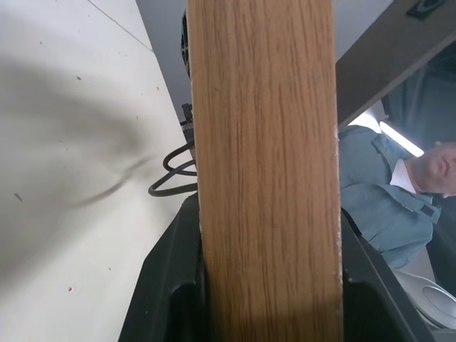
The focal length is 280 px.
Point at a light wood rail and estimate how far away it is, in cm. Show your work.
Location: (263, 178)
Opposite edges: (198, 173), (338, 167)
Size in the image = √((338 - 198)² + (173 - 167)²) = 140 px
Actual size ≈ 3.0 cm
Depth = focal length · actual size / size in the image = 280 · 3.0 / 140 = 6.0 cm
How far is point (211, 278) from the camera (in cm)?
6.1
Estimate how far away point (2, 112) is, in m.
0.174
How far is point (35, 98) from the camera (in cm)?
20.6
